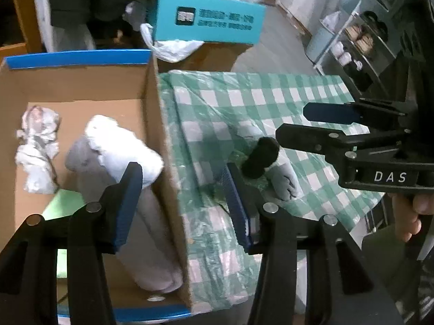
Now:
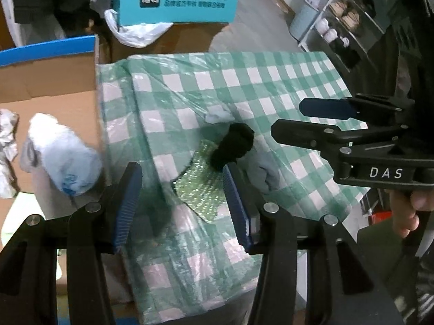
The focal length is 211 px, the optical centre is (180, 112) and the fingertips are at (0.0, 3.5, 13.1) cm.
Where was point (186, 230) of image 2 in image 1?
[220, 229]
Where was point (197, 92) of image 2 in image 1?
[230, 108]
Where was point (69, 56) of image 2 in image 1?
[123, 65]
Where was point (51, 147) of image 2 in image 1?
[110, 147]
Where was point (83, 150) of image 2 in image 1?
[145, 151]
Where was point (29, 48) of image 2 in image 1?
[84, 53]
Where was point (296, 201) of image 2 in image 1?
[310, 210]
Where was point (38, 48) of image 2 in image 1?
[93, 54]
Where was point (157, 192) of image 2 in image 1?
[196, 195]
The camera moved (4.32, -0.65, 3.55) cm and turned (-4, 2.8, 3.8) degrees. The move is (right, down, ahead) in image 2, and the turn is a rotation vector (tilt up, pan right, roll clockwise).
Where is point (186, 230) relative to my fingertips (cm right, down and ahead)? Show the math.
Same point in image 1: (220, 229)
Lens distortion: too large to triangulate
Estimated depth ≈ 22.8 cm
Right of the camera ≈ 0.7 cm
Down from the camera ≈ 14.4 cm
From the fingertips = (right, down, depth) − fingertips = (0.7, 14.4, 22.8) − (0.0, 3.5, 13.1) = (0.7, 10.9, 9.7) cm
Would closing now pinch that exact spot? no
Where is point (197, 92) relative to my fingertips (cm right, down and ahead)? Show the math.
Same point in image 1: (230, 108)
Lens distortion: small
Without the rotation = (230, 108) rotated by (4, -2.8, -3.8) degrees = (219, 90)
Disparity in x = 219 − 197 = 22 px
Pixels from centre = 219 − 180 = 39 px
Depth = (focal length × move right − pixels from centre × move ahead) ÷ disparity = (211 × 4.32 − 39 × 3.55) ÷ 22 = (911.52 − 138.45) ÷ 22 = 773.07 ÷ 22 = 35.1 cm
Right of the camera = (x − centre x) × depth ÷ focal length = (197 − 180) × 35.1 ÷ 211 = 2.8 cm
Down from the camera = (y − centre y) × depth ÷ focal length = (92 − 112) × 35.1 ÷ 211 = -3.3 cm
From the fingertips = (right, down, depth) − fingertips = (2.8, -3.3, 35.1) − (0.0, 3.5, 13.1) = (2.8, -6.8, 22.0) cm
Would closing now pinch that exact spot? no
